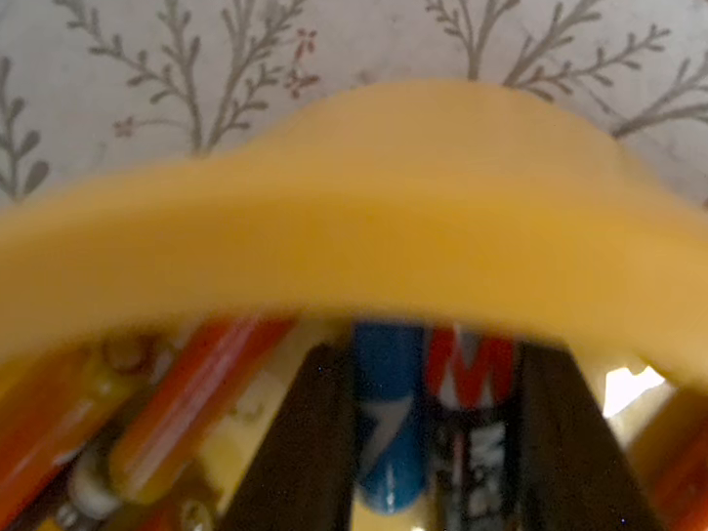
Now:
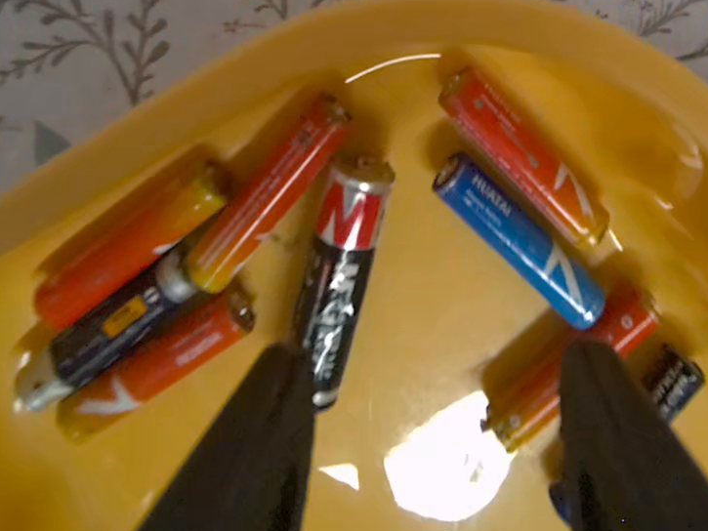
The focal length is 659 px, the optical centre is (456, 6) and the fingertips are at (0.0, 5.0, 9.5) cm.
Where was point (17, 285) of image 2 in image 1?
out of view
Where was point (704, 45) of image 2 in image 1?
out of view
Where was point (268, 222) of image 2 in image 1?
[216, 401]
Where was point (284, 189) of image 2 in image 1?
[226, 363]
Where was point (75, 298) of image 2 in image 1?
out of view
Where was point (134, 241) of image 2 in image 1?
[37, 443]
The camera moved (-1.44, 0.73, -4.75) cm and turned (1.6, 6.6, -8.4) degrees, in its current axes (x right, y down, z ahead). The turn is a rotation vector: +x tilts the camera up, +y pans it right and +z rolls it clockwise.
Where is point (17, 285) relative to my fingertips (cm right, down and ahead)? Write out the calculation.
Same point in image 1: out of view, so can't triangulate
Depth ~ 13.8 cm
Right of the camera ~ -9.2 cm
Down from the camera ~ 5.5 cm
Offset = (right, down, depth) - fingertips = (-9.2, 5.5, 13.8) - (0.0, 5.0, 9.5) = (-9.2, 0.5, 4.3) cm
Between the fingers? no
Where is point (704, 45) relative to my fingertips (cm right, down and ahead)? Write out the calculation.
Same point in image 1: out of view, so can't triangulate
Depth ~ 14.2 cm
Right of the camera = (x - centre x) * depth / focal length = (704 - 456) * 14.2 / 659 = 5.3 cm
Down from the camera = (y - centre y) * depth / focal length = (45 - 6) * 14.2 / 659 = 0.8 cm
Offset = (right, down, depth) - fingertips = (5.3, 0.8, 14.2) - (0.0, 5.0, 9.5) = (5.3, -4.2, 4.7) cm
Between the fingers? no
